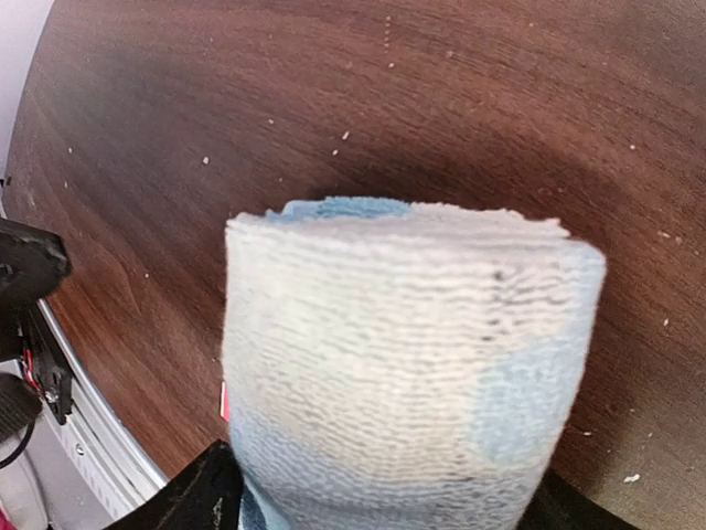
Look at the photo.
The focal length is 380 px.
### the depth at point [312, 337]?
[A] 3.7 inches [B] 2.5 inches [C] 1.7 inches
B

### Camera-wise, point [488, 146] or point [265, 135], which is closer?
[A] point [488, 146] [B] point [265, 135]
A

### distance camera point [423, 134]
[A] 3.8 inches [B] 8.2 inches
A

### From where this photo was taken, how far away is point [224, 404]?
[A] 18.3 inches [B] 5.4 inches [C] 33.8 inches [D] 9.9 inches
B

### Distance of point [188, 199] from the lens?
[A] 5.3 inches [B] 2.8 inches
A

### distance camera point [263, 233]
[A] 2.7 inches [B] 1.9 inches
A

